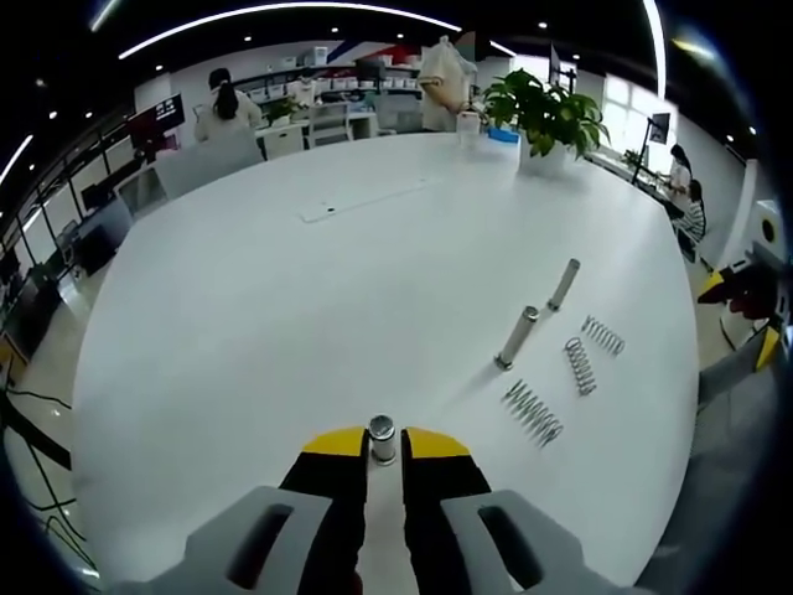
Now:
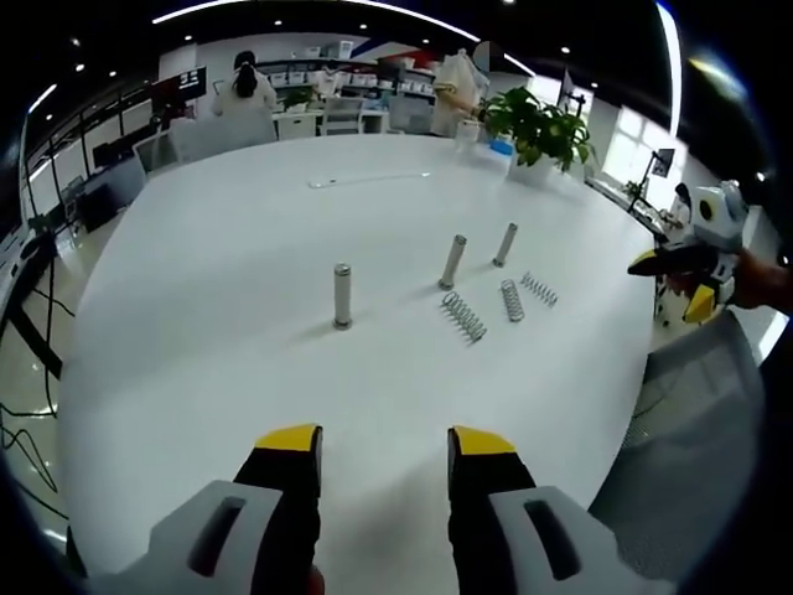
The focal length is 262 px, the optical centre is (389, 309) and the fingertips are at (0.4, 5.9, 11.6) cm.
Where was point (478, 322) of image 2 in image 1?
[548, 412]
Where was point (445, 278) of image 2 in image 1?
[505, 356]
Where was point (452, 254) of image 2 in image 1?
[517, 332]
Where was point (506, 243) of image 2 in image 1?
[564, 284]
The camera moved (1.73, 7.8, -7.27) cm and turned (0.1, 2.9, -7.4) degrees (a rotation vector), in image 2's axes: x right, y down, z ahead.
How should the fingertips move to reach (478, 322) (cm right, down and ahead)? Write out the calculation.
Same point in image 1: (548, 412)
Lens distortion: too large to triangulate
Estimated depth ~ 23.9 cm
Right of the camera ~ 8.4 cm
Down from the camera ~ 1.3 cm
From the fingertips = (right, down, depth) - fingertips = (8.4, 1.3, 23.9) - (0.4, 5.9, 11.6) = (8.0, -4.6, 12.3) cm
Would the fingertips close on that exact spot? no
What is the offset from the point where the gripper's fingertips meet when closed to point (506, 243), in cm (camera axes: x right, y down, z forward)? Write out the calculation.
Same point in image 1: (564, 284)
Lens distortion: too large to triangulate
Estimated depth ~ 29.2 cm
Right of the camera ~ 14.3 cm
Down from the camera ~ -8.0 cm
From the fingertips = (right, down, depth) - fingertips = (14.3, -8.0, 29.2) - (0.4, 5.9, 11.6) = (13.9, -13.9, 17.6) cm
Would the fingertips close on that exact spot? no
